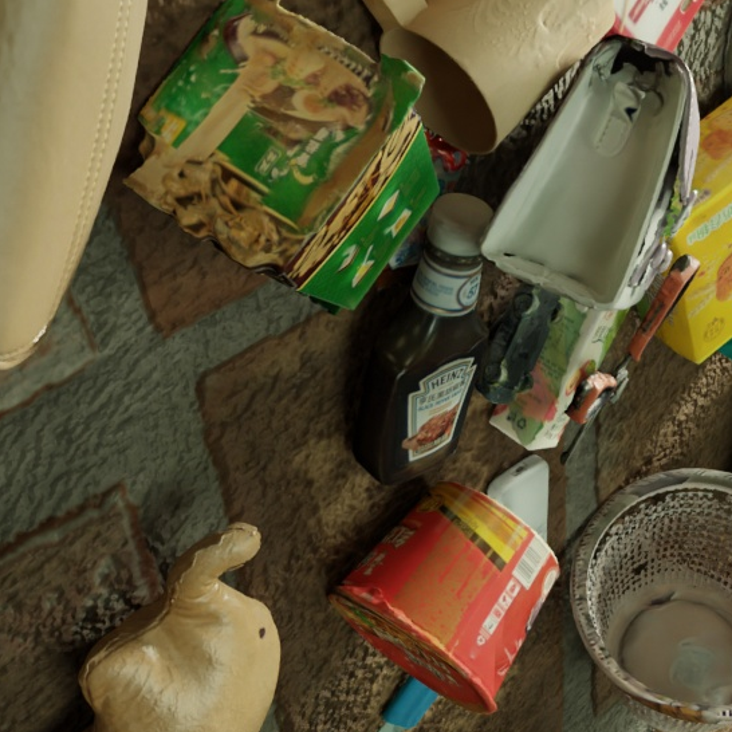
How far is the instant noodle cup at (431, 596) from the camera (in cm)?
84.4
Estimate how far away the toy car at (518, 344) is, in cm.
84.4
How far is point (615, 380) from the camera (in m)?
0.88
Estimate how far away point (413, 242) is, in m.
0.71
